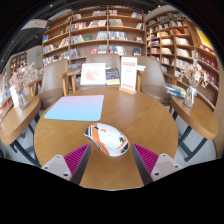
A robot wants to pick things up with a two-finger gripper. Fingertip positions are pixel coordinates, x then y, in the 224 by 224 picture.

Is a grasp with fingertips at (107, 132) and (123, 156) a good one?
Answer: No

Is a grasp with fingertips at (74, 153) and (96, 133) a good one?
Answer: No

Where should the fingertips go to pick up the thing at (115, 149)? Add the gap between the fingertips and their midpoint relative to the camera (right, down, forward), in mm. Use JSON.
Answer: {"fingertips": [[100, 153], [127, 138]], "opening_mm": 82, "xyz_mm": [8, 85, 206]}

